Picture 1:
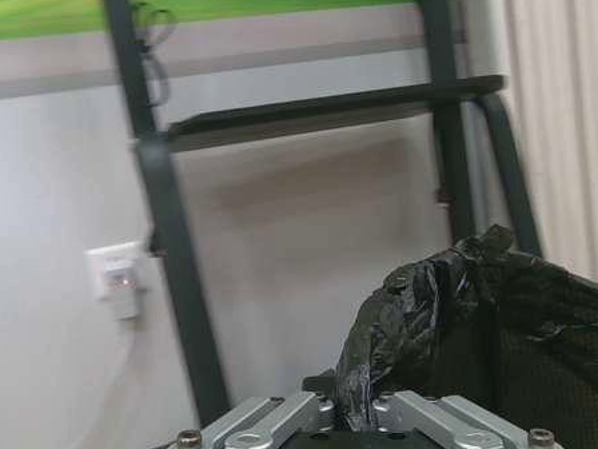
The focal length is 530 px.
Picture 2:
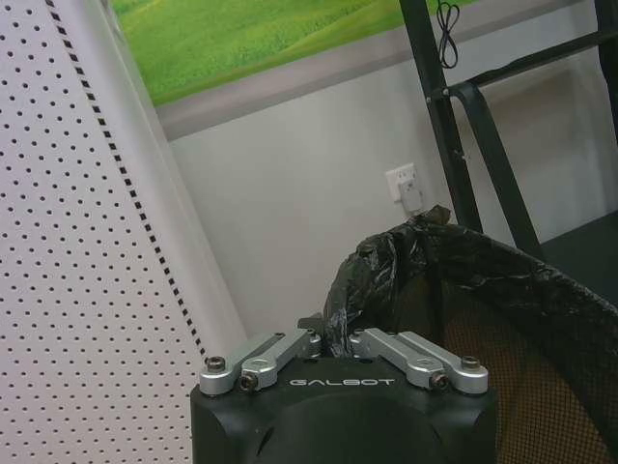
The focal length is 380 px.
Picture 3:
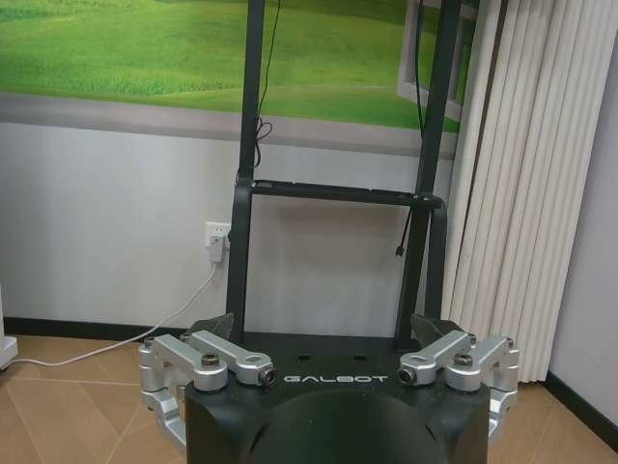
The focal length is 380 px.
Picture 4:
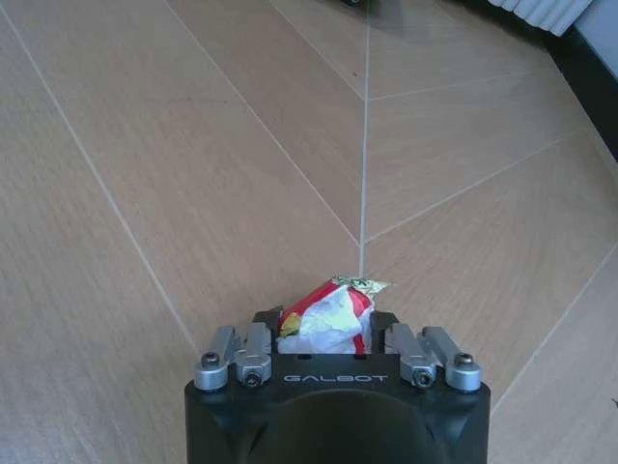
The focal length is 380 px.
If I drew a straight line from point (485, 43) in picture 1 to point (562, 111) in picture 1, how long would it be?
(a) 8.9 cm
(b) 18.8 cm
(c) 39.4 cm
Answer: b
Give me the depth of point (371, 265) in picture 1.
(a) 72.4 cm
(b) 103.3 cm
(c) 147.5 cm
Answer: b
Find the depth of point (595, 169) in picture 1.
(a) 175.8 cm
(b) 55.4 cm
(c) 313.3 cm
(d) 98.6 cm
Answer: d
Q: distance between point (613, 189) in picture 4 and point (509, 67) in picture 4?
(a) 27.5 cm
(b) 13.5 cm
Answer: a
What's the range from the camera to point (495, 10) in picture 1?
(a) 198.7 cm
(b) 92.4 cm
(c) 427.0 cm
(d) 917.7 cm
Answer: b
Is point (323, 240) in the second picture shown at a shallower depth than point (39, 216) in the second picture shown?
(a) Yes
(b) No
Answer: b
